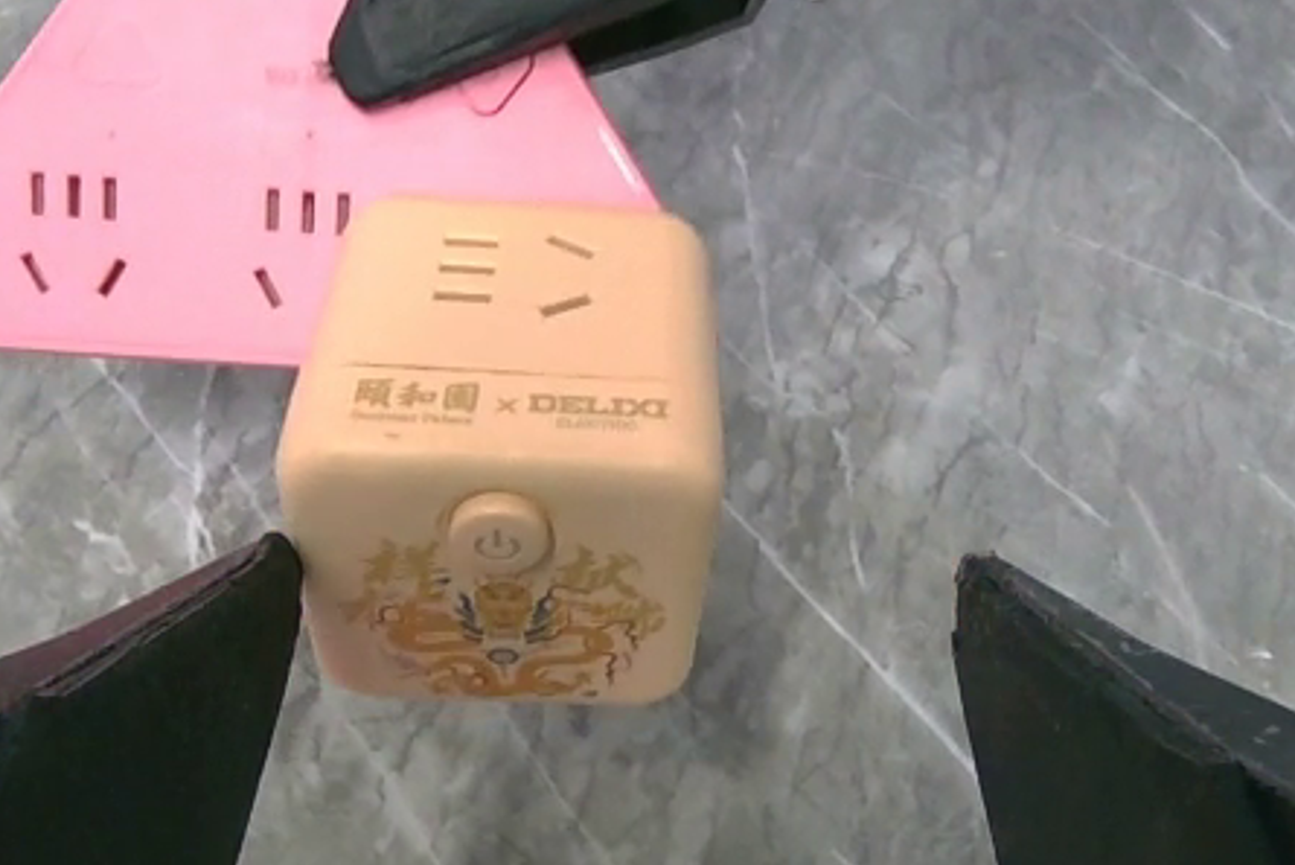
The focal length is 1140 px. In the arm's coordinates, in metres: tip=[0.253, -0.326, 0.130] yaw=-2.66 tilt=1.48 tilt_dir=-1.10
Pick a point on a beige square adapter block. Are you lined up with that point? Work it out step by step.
Beige square adapter block: pixel (501, 455)
Where the gripper would land, going straight down: (623, 576)
Offset right in the image ~ -0.016 m
Offset up in the image ~ 0.005 m
Image right, in the arm's axes = (cos(yaw), sin(yaw)) = (cos(-2.66), sin(-2.66)) = (-0.886, -0.463)
Image up, in the arm's axes = (-sin(yaw), cos(yaw)) = (0.463, -0.886)
Move = offset right * image right + offset up * image up = -0.016 * (-0.886, -0.463) + 0.005 * (0.463, -0.886) = (0.016, 0.003) m
Goal = tip + move = (0.253, -0.326) + (0.016, 0.003) = (0.269, -0.323) m
Distance to move = sqrt(0.016**2 + 0.003**2) = 0.016 m
Lined up (within 0.02 m)? 0.016 < 0.02, so yes
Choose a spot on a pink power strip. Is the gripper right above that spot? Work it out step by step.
Pink power strip: pixel (144, 199)
Where the gripper would land, going straight down: (623, 576)
Offset right in the image ~ -0.088 m
Offset up in the image ~ 0.079 m
Image right, in the arm's axes = (cos(yaw), sin(yaw)) = (cos(-2.66), sin(-2.66)) = (-0.886, -0.463)
Image up, in the arm's axes = (-sin(yaw), cos(yaw)) = (0.463, -0.886)
Move = offset right * image right + offset up * image up = -0.088 * (-0.886, -0.463) + 0.079 * (0.463, -0.886) = (0.115, -0.029) m
Goal = tip + move = (0.253, -0.326) + (0.115, -0.029) = (0.368, -0.355) m
Distance to move = sqrt(0.115**2 + (-0.029)**2) = 0.119 m
Lined up (within 0.02 m)? 0.119 >= 0.02, so no
